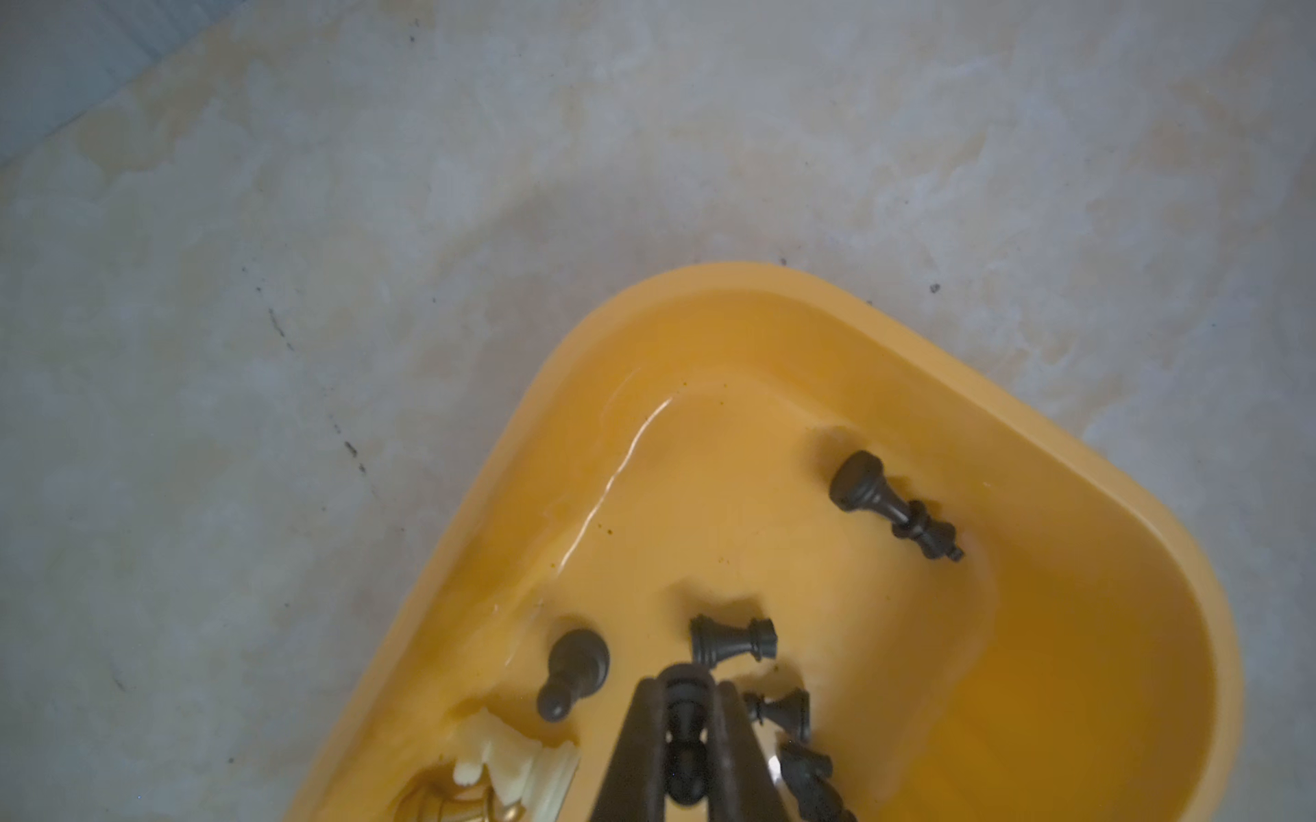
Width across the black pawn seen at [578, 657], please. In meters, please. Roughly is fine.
0.02m
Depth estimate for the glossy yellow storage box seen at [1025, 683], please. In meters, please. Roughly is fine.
0.13m
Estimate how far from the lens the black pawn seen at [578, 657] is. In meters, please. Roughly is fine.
0.15m
